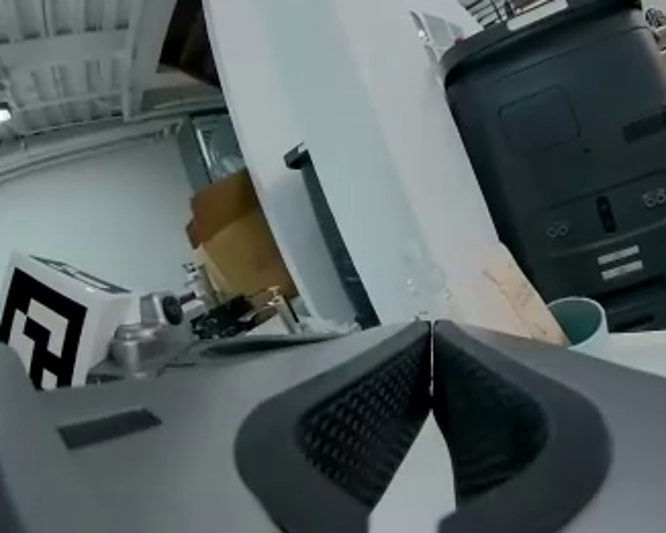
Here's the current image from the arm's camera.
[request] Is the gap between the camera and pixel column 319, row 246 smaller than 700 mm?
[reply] no
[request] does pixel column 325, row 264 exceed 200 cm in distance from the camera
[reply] no
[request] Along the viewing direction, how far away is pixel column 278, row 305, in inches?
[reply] 35.2 in
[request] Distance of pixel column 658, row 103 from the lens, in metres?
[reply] 0.322 m
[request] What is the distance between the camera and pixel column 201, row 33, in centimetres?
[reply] 203.6 cm
